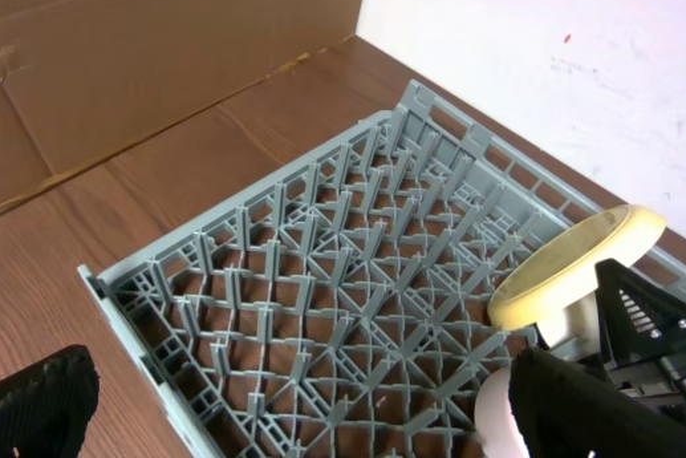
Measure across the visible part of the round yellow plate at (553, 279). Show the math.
Physical size ≈ 17.3 cm
Edges: (491, 319), (651, 212)
Size in pixels = √((651 - 491)² + (319 - 212)²) = 192 px
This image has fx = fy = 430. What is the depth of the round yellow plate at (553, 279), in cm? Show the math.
Distance = focal length × physical size / size in pixels = 430 × 17.3 / 192 = 38.7 cm
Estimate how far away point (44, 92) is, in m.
0.494
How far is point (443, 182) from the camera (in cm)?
62.0
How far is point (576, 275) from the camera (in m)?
0.363
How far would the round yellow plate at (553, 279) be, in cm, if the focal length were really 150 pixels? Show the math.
Distance = focal length × physical size / size in pixels = 150 × 17.3 / 192 = 13.5 cm
